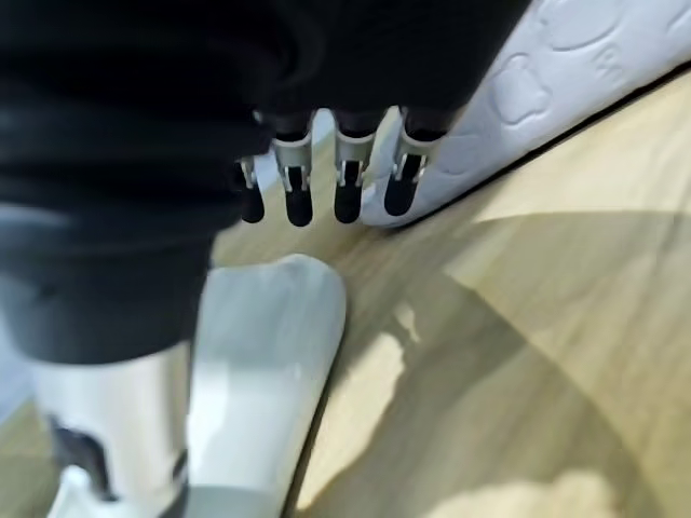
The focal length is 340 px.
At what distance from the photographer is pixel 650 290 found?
82mm

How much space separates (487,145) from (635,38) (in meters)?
0.066

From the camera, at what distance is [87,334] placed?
54mm

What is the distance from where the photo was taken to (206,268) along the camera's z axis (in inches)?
2.47

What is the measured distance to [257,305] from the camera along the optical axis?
0.167 metres

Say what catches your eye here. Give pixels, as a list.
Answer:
- angled cream slipper (540,86)

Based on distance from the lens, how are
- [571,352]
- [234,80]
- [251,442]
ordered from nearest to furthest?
[234,80]
[571,352]
[251,442]

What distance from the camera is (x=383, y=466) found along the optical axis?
0.313 feet

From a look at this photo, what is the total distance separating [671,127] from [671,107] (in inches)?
0.69

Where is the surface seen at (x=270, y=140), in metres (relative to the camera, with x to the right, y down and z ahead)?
(-0.010, -0.024, 0.060)

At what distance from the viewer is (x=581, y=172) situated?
0.133 m

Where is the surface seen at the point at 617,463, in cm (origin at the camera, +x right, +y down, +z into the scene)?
(5.3, 3.5, 6.2)

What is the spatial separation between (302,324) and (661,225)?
0.403 ft

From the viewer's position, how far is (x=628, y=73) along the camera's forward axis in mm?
143

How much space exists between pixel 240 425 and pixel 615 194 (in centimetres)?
15.1

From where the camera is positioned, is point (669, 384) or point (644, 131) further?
point (644, 131)

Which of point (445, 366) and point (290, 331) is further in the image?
point (290, 331)

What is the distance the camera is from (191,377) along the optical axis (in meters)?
0.070
